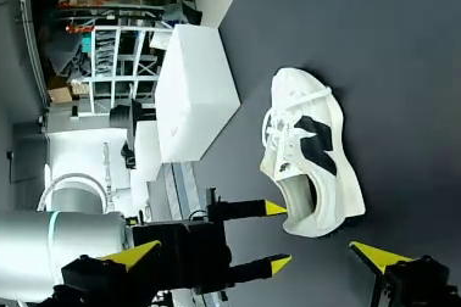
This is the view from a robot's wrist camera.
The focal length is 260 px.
Q1. Working rightmost-first in the camera view, which should be grasped before the other, the shoe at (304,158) or the white shoebox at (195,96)?
A1. the shoe

Q2. If I put my fingers on the left side of the shoe, from the camera's view, are they between the shoe and the white shoebox?
A2. yes

Q3. If a point cloud filter discards everything beyond a cutoff distance, which of the white shoebox or the shoe could survive while the other is cut?
A3. the shoe

Q4. Reading the image line by line, starting at the top like a page of text, which of the white shoebox or the shoe comes earlier?
A4. the white shoebox

